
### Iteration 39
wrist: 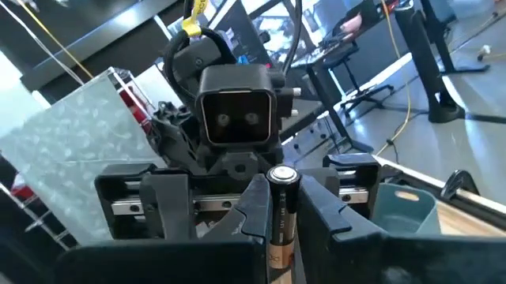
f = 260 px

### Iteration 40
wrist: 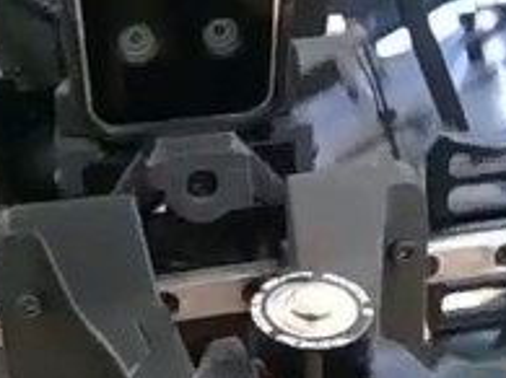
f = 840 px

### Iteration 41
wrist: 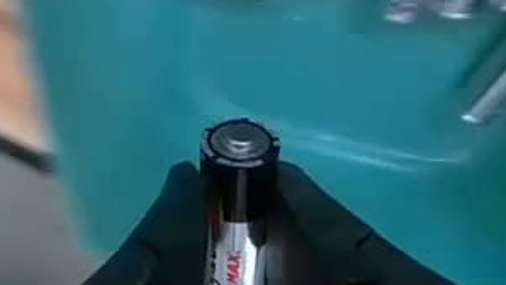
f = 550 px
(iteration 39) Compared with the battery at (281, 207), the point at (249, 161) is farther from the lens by 0.07 m.
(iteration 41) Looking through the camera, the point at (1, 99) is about 0.26 m away.
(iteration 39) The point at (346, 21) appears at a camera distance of 2.25 m.
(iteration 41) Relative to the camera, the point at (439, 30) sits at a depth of 0.18 m.
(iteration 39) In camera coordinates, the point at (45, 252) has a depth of 2.09 m.
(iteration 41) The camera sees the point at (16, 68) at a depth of 0.24 m.
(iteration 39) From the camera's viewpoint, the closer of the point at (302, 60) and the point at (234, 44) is the point at (234, 44).
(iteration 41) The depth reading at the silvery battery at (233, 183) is 0.09 m.
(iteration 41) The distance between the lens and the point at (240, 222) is 0.10 m.
